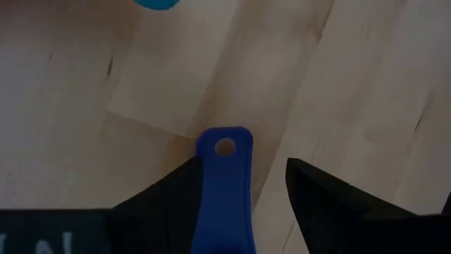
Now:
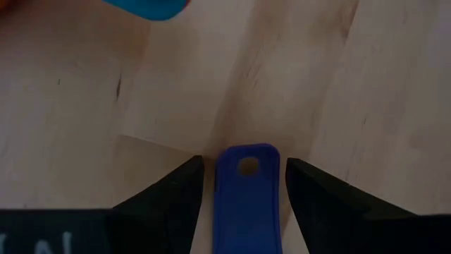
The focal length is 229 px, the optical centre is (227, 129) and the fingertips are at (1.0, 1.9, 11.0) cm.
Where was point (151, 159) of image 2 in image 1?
[137, 136]
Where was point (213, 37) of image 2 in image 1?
[201, 29]
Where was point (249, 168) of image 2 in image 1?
[226, 149]
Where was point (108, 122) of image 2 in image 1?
[98, 99]
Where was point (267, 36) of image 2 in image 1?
[249, 32]
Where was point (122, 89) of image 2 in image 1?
[113, 68]
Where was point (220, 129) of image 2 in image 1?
[202, 113]
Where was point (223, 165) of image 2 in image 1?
[202, 145]
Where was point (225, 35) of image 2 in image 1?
[212, 29]
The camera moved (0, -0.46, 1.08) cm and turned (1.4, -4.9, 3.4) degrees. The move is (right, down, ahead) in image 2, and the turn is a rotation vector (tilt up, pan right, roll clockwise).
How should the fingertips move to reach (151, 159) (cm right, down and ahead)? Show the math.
Same point in image 1: (137, 136)
Lens distortion: small
Without the rotation = (137, 136) rotated by (-1.4, 4.9, -3.4) degrees = (160, 146)
Shift in y = 146 - 159 = -13 px
Pixels from centre = 146 - 129 = 17 px
Depth = (focal length * move down - pixels from centre * move ahead) / shift = (229 * (-0.46) - 17 * 1.08) / (-13) = (-105.34 - 18.36) / (-13) = -123.7 / (-13) = 9.5 cm
Right of the camera = (x - centre x) * depth / focal length = (151 - 227) * 9.5 / 229 = -3.2 cm
Down from the camera = (y - centre y) * depth / focal length = (159 - 129) * 9.5 / 229 = 1.2 cm
Offset = (right, down, depth) - fingertips = (-3.2, 1.2, 9.5) - (1.0, 1.9, 11.0) = (-4.2, -0.7, -1.5) cm
Between the fingers? maybe
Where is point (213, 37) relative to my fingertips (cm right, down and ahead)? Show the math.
Same point in image 1: (201, 29)
Lens distortion: small
Without the rotation = (201, 29) rotated by (-1.4, 4.9, -3.4) degrees = (215, 37)
Shift in x = 215 - 213 = 2 px, too small to triangulate
Depth ~ 9.5 cm
Right of the camera = (x - centre x) * depth / focal length = (213 - 227) * 9.5 / 229 = -0.6 cm
Down from the camera = (y - centre y) * depth / focal length = (37 - 129) * 9.5 / 229 = -3.8 cm
Offset = (right, down, depth) - fingertips = (-0.6, -3.8, 9.5) - (1.0, 1.9, 11.0) = (-1.6, -5.7, -1.5) cm
Between the fingers? no
